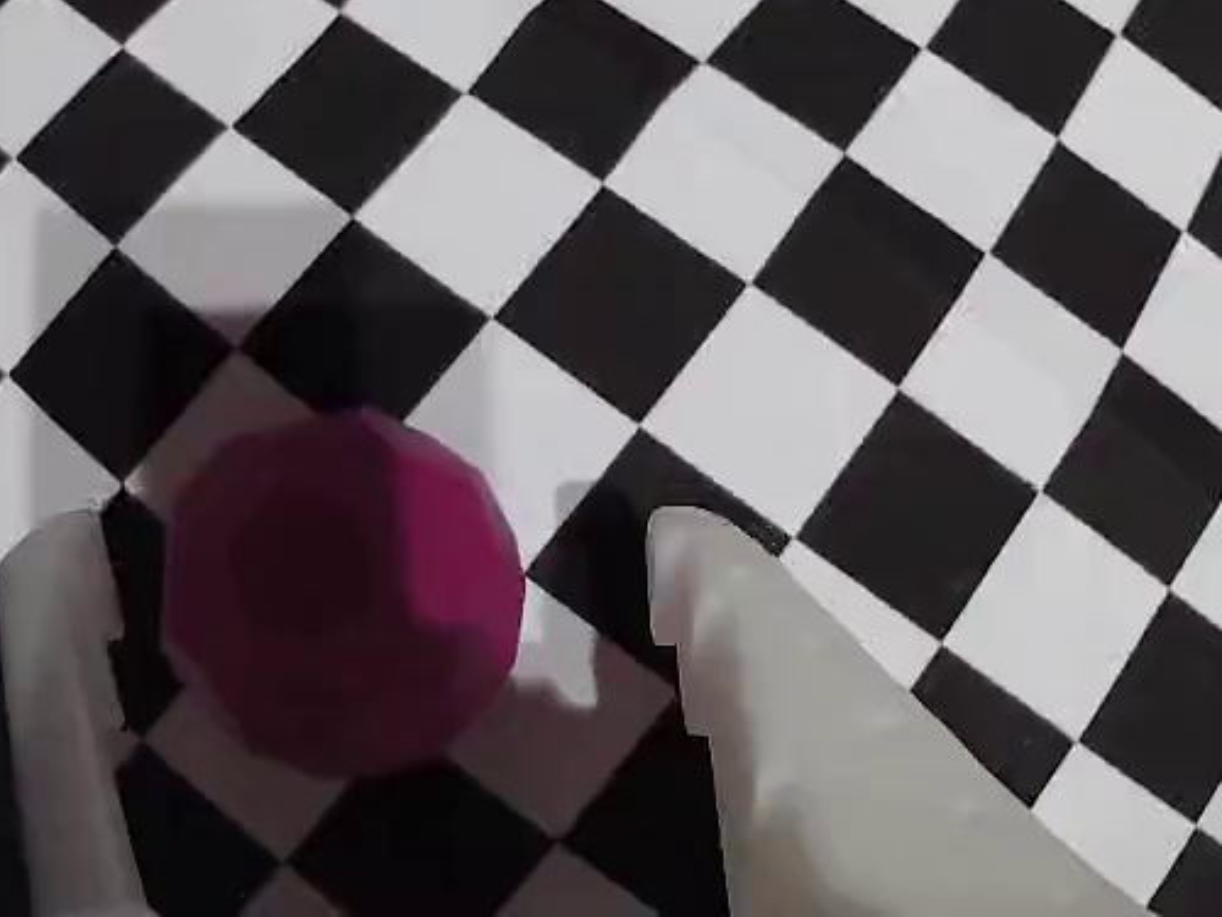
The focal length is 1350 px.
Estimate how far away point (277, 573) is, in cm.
11.2
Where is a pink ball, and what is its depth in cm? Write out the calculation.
Location: (345, 585)
Edge pixels: (166, 642), (516, 551)
Apparent size = sqrt((516 - 166)**2 + (642 - 551)**2) = 362 px
Real size ~ 3.3 cm
Distance from the camera = focal length * real size / apparent size = 1350 * 3.3 / 362 = 12.3 cm
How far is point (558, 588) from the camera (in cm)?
13.8
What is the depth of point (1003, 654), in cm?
13.3
